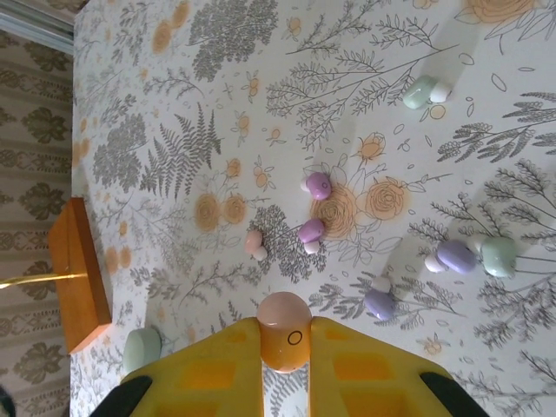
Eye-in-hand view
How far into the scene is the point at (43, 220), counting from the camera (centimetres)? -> The point at (43, 220) sits about 61.0 cm away.
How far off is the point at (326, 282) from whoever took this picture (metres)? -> 0.259 m.
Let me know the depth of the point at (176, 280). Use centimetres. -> That's 37.8 cm.
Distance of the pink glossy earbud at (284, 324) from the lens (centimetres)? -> I'd say 8.5 cm.
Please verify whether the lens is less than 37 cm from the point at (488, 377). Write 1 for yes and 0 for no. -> 1
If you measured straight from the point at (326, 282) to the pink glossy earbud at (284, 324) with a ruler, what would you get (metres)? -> My estimate is 0.179 m.
